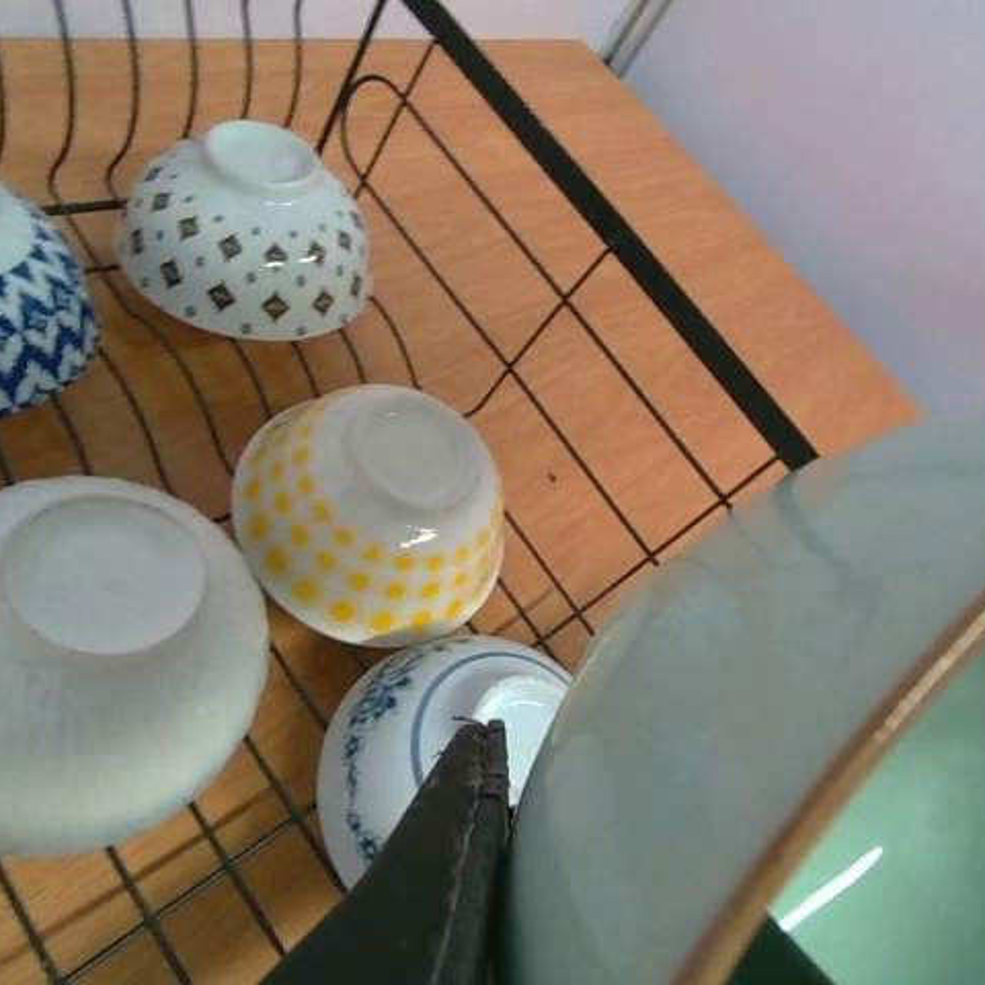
estimated width of the yellow-dotted bowl at (364,493)	108 mm
estimated 3D distance, the plain white bowl at (83,616) to the yellow-dotted bowl at (364,493)	107 mm
camera range to the plain white bowl at (83,616)	217 mm
